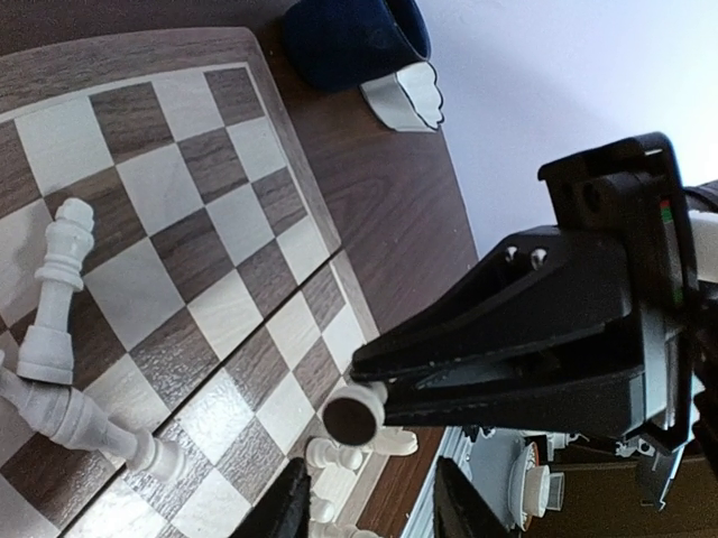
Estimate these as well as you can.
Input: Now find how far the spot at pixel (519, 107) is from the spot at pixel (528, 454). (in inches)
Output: 27.1
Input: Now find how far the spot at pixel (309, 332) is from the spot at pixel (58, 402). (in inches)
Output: 5.1
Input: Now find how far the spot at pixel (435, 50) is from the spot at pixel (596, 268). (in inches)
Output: 22.5
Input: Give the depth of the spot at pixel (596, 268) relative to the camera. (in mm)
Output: 80
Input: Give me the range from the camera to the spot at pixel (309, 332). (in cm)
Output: 19.3
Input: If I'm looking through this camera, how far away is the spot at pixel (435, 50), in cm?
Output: 52.2
